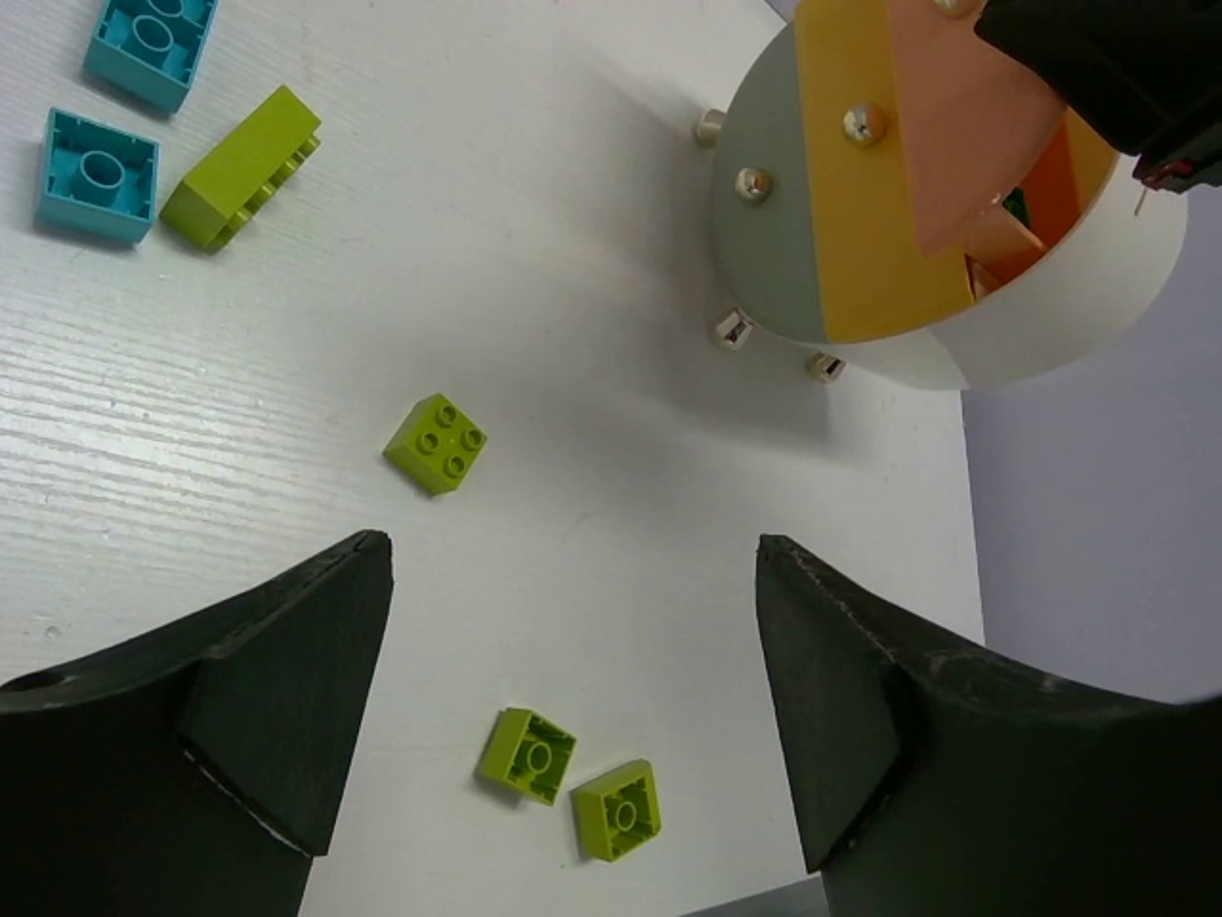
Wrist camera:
> Is the green brick located at x=222, y=191 sitting left or right of the lime brick located at x=434, y=447 in the photo?
left
> Is the lime brick located at x=434, y=447 narrow enough for fingers limited to a 0.02 metres opening?
no
> Given the green brick located at x=222, y=191, is the lime brick located at x=434, y=447 down or up from it in the picture?
down
